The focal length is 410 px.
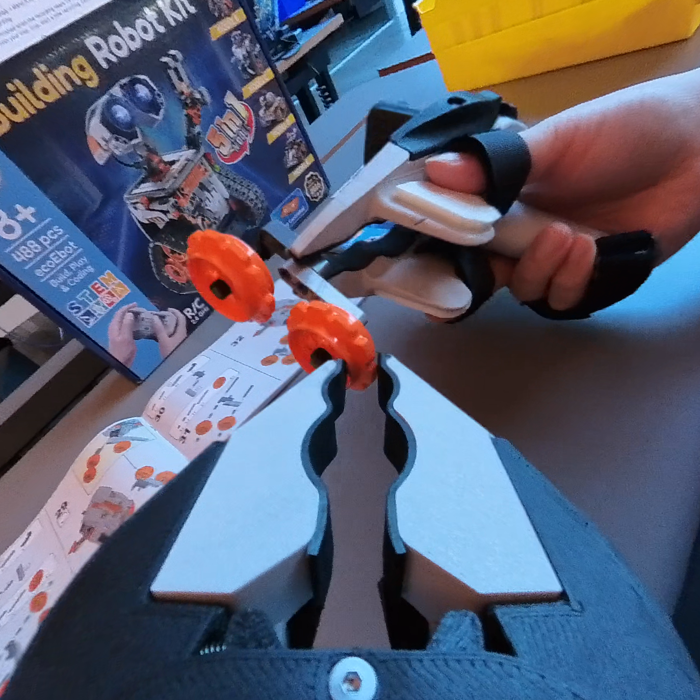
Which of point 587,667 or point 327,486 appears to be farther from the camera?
point 327,486

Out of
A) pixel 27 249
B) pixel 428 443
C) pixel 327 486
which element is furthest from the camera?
pixel 27 249

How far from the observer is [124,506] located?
0.26 metres

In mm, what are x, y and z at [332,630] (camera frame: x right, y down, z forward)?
(-8, 123, 166)

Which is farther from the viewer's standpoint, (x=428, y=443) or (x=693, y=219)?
(x=693, y=219)

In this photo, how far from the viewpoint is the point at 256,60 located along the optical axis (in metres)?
0.44

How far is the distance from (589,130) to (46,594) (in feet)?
1.28

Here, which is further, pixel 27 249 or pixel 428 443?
pixel 27 249

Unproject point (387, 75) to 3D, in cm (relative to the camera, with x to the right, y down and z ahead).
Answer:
(7.0, -49.0, 81.2)

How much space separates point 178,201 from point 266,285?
29.7 cm

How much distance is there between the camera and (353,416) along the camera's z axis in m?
0.25

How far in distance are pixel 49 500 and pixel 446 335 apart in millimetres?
329

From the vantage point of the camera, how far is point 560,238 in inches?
7.20

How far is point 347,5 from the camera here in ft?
7.41

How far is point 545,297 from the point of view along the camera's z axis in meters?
0.21

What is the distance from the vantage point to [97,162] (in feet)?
1.16

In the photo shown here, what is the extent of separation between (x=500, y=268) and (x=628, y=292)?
0.06m

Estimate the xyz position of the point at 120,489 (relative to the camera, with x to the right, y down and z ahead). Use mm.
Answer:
(-157, 97, 276)

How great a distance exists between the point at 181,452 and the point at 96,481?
0.07 m

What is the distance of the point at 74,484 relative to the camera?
12.25 inches

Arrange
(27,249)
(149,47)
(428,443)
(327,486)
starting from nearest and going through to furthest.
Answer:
(428,443) → (327,486) → (27,249) → (149,47)

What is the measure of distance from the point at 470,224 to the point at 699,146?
0.11 m

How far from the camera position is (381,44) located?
4576 millimetres
